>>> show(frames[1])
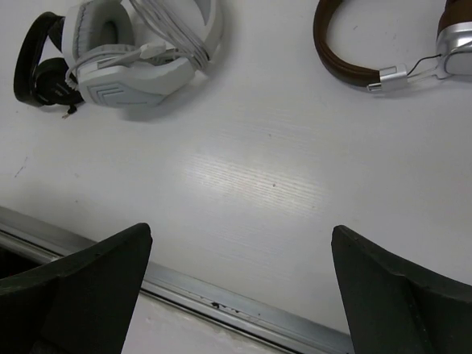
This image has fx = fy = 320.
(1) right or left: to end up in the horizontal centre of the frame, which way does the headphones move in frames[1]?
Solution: right
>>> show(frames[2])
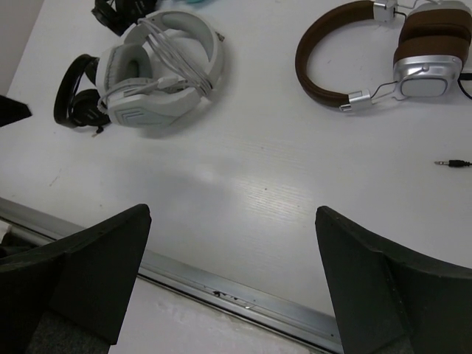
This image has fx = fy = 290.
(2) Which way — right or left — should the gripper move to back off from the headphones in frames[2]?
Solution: left
